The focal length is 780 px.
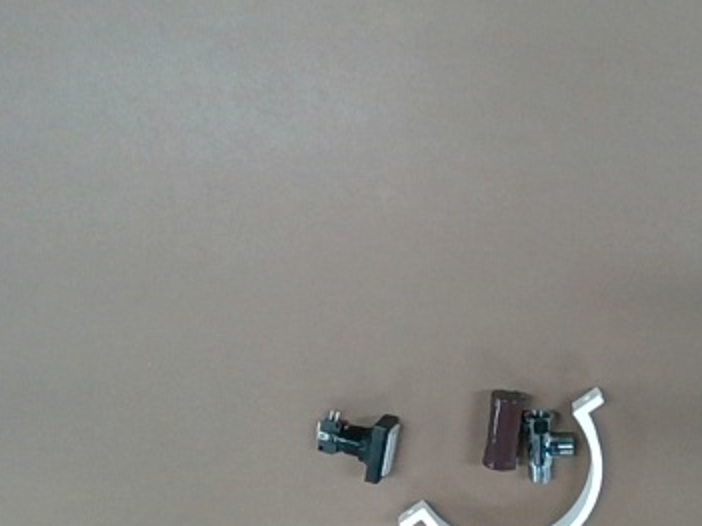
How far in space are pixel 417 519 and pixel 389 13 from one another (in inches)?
15.66

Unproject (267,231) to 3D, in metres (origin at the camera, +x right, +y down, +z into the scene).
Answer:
(-0.064, -0.024, 0.637)

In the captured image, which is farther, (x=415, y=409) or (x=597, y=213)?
(x=415, y=409)

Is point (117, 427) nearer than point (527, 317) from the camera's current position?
No

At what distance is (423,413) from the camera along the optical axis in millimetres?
632

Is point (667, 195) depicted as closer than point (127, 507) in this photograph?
Yes

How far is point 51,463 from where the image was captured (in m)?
0.692

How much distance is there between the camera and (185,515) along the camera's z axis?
26.70 inches

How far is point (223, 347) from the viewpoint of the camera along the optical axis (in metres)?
0.654

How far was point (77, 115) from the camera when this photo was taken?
0.652 meters

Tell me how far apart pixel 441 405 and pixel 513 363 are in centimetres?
6.9

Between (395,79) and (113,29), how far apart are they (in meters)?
0.218

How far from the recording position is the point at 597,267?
1.951 ft

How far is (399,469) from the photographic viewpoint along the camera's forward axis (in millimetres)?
641

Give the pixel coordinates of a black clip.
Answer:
(359,441)

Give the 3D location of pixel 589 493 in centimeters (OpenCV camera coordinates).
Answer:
(19.3, 18.6, 59.6)

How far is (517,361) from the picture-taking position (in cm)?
61.4

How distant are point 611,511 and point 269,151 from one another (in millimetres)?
405
